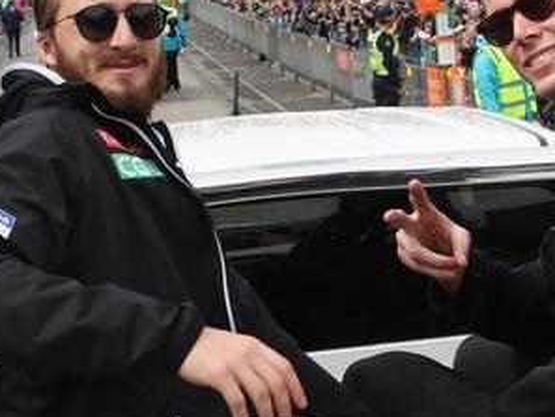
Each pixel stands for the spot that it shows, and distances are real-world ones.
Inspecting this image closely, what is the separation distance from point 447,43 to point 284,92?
11626 millimetres

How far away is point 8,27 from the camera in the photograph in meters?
47.8

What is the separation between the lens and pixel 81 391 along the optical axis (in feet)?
6.98

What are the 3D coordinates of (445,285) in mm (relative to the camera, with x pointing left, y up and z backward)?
(-314, -143, -2735)

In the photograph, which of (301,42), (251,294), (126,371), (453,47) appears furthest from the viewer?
(301,42)

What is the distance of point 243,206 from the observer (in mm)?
3817

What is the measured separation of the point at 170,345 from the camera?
1.92 metres

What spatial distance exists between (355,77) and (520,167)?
22166 millimetres

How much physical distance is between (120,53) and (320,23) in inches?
1414

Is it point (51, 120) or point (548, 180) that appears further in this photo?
point (548, 180)

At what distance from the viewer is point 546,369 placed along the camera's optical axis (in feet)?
6.43

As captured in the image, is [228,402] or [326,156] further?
[326,156]

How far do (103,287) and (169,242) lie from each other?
0.29 meters

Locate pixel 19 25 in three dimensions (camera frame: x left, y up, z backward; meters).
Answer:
(8.43, 6.00, -48.82)

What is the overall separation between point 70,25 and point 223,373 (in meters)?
0.75

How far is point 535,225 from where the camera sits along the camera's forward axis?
4003mm

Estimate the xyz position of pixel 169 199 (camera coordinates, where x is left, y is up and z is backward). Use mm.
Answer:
(164, 14, -2239)

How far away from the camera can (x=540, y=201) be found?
398 centimetres

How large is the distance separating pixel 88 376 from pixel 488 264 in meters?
1.03

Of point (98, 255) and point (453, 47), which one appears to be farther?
point (453, 47)

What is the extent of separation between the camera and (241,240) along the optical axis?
13.2ft

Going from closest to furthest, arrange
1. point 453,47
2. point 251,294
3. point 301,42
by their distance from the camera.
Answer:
point 251,294
point 453,47
point 301,42

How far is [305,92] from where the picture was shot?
3071 cm
